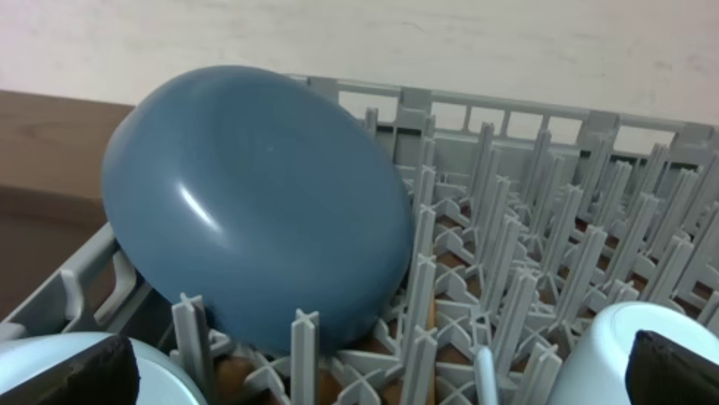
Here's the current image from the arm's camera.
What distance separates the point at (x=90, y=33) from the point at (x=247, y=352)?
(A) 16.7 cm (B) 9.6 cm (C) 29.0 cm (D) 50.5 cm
(D) 50.5 cm

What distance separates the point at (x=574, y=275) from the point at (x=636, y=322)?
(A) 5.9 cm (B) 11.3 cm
(B) 11.3 cm

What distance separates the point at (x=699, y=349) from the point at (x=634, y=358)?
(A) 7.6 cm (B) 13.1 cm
(B) 13.1 cm

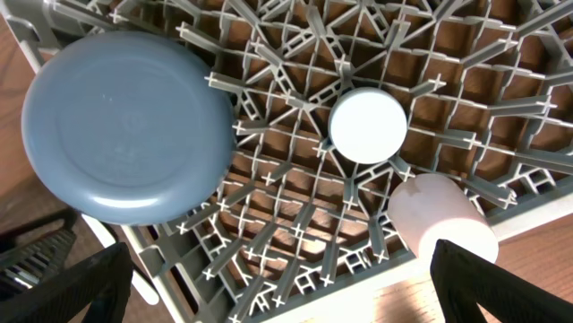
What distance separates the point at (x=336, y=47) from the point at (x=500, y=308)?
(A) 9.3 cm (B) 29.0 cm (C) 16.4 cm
(B) 29.0 cm

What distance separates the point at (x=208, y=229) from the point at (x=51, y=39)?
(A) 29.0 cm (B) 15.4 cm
(A) 29.0 cm

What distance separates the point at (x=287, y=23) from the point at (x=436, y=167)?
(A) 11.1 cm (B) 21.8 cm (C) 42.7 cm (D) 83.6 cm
(B) 21.8 cm

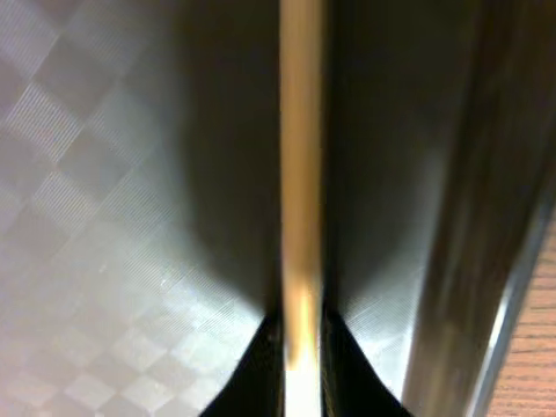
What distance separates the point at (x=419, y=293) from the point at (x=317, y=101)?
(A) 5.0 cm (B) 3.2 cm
(A) 5.0 cm

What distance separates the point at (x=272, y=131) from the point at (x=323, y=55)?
1.7 cm

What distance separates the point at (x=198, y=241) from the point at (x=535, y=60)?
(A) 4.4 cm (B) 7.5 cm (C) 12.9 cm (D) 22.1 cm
(B) 7.5 cm

